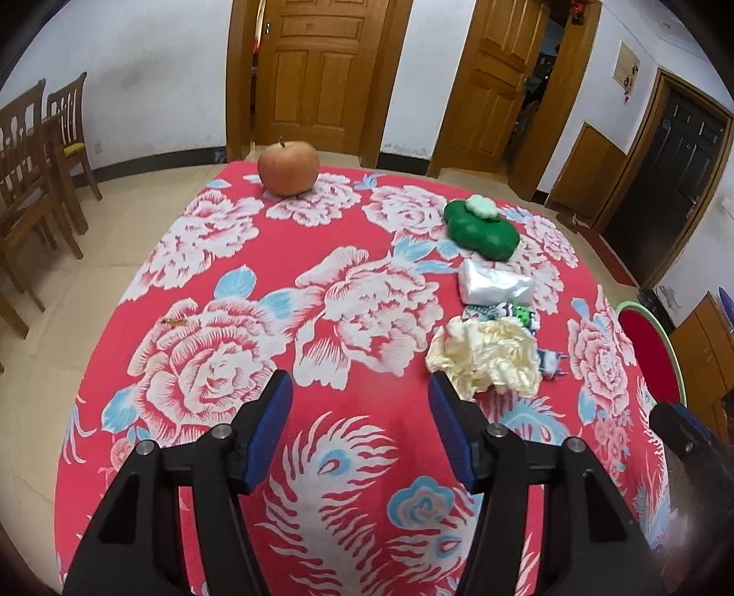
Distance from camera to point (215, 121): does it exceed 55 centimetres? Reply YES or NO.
YES
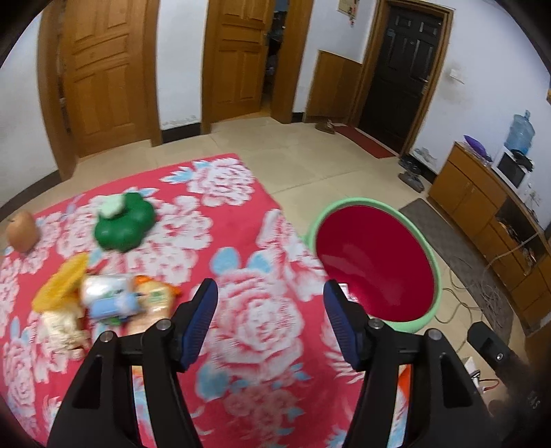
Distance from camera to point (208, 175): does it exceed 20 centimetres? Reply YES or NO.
YES
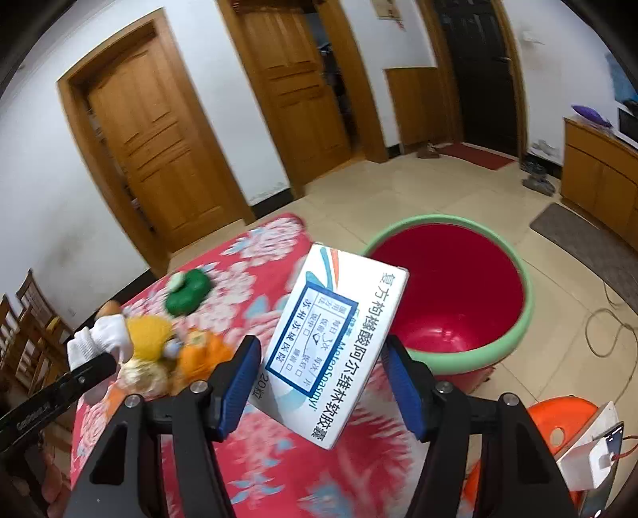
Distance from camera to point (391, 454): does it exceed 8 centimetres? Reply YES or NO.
YES
